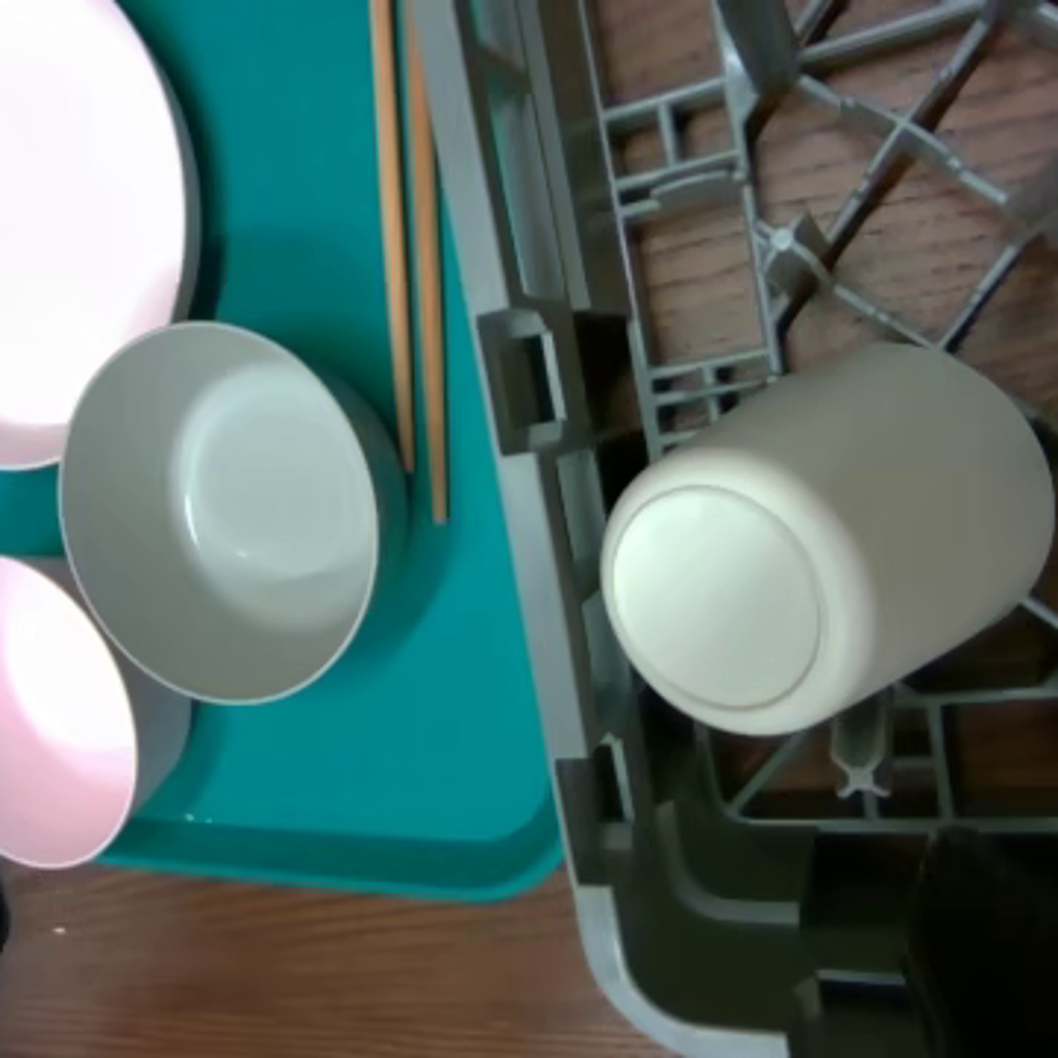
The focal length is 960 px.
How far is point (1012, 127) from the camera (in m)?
0.23
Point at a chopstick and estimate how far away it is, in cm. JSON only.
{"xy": [424, 251], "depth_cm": 29.8}
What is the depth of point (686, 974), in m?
0.21
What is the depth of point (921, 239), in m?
0.24
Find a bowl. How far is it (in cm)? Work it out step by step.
Pixel: (236, 501)
Opposite edges: (144, 665), (297, 361)
Size in the image = sqrt((297 - 144)^2 + (665 - 361)^2) = 340 px
Real size: about 11.4 cm
Depth = focal length * real size / size in the image = 960 * 11.4 / 340 = 32.2 cm
